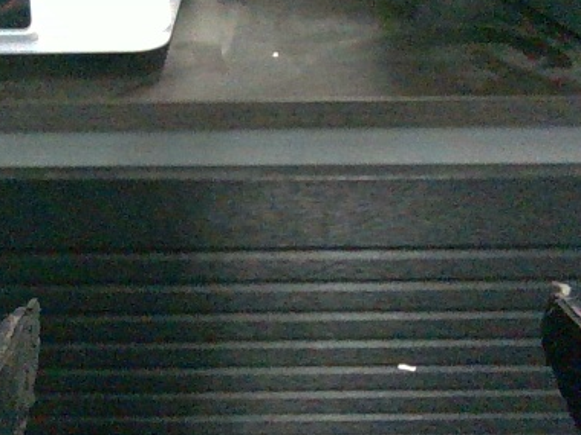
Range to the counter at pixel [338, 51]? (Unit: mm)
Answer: I'd estimate 360 mm.
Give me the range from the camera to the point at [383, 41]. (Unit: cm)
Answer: 37.7 cm.
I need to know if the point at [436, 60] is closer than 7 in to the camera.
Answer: no
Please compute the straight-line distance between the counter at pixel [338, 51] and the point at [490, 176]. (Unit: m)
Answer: Approximately 0.110 m.
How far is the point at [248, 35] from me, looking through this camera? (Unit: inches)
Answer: Estimated at 15.0 in.
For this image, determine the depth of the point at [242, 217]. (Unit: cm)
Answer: Around 32.3 cm.
